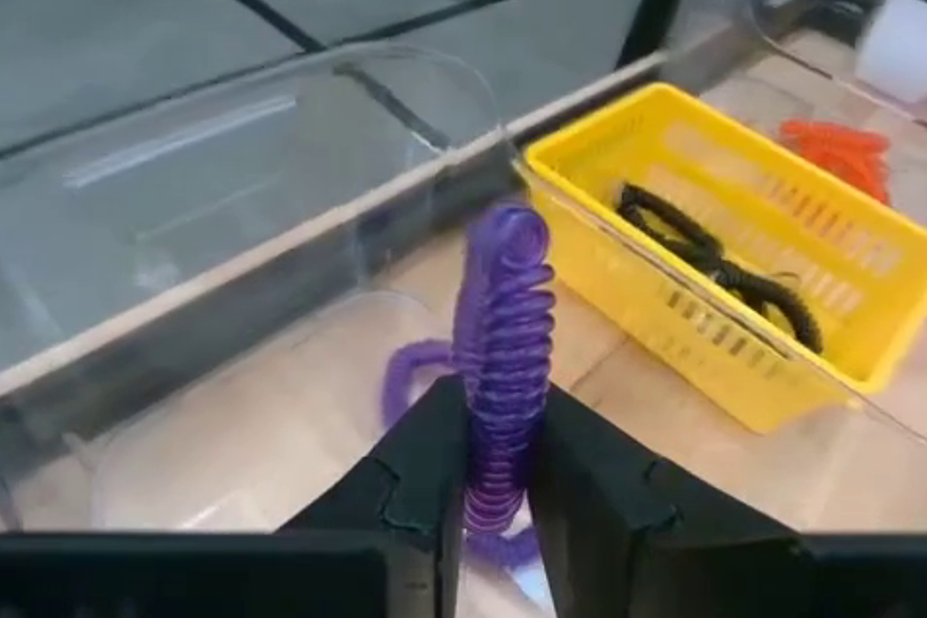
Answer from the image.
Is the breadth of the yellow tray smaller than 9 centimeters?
Nope.

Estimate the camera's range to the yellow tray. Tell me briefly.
The estimated depth of the yellow tray from the camera is 29.3 centimeters.

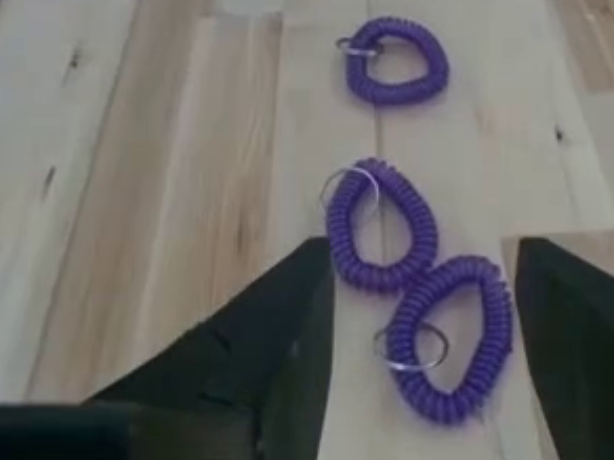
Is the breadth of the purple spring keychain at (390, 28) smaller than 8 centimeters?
Yep.

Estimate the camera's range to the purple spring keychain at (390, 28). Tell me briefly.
The estimated depth of the purple spring keychain at (390, 28) from the camera is 32.6 centimeters.

